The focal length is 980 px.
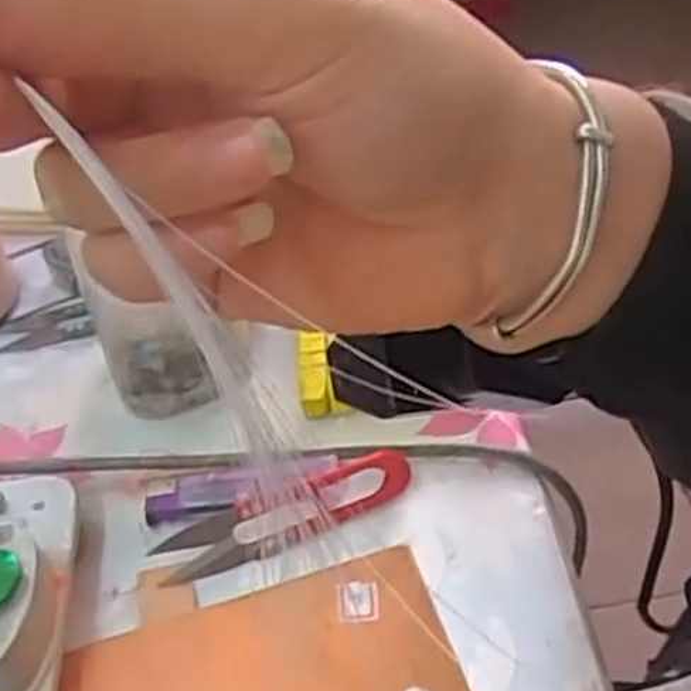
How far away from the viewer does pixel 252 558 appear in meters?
0.371

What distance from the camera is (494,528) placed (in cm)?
37.0

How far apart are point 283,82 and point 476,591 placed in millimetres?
238

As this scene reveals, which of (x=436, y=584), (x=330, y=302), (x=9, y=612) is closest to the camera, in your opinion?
(x=330, y=302)

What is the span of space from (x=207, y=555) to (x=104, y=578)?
42mm

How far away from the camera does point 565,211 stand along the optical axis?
0.207 m

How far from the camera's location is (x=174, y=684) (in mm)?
338

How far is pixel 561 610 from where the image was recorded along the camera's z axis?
34.6 cm

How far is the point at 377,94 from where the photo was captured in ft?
0.554

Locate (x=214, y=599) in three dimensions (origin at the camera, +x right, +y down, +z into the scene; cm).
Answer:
(-4.9, 9.4, 36.1)

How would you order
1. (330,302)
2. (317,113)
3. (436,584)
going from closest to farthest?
(317,113) → (330,302) → (436,584)

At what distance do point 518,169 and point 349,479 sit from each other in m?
0.209

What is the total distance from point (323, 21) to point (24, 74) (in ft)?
0.159

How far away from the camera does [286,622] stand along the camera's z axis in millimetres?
352

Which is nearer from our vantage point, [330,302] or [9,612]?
[330,302]

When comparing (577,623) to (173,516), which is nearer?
(577,623)

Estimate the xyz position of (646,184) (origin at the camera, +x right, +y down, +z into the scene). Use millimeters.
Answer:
(68, -36, 220)

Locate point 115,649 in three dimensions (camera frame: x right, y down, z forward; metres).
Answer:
(-0.083, 0.110, 0.352)

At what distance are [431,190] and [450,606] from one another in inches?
8.15

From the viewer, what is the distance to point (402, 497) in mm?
381

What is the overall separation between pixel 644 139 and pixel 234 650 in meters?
0.227

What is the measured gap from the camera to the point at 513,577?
14.01 inches

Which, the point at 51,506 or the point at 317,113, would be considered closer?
the point at 317,113
